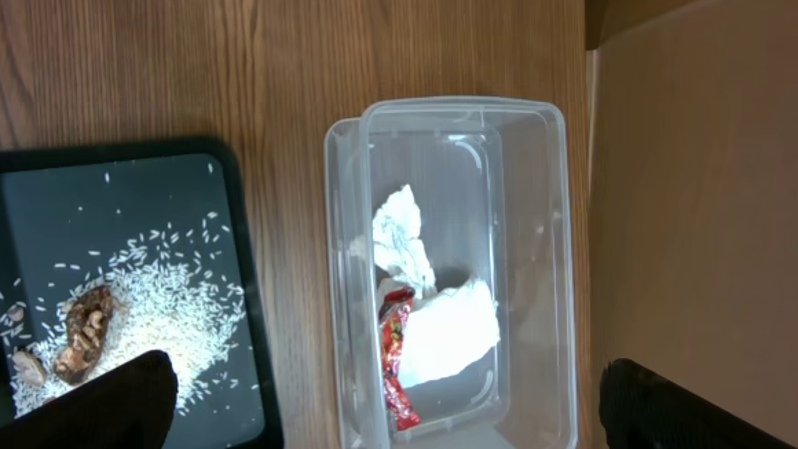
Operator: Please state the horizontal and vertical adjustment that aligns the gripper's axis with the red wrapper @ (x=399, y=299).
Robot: 0.3 in to the right, then 6.1 in down
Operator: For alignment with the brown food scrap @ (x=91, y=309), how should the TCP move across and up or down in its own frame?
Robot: 8.5 in to the left, then 5.0 in down
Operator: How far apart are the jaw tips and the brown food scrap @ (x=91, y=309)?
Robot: 12.3 in
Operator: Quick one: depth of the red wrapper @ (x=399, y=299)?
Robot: 14.9 in
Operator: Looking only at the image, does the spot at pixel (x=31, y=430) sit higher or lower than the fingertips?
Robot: lower
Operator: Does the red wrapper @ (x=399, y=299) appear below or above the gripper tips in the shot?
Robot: above
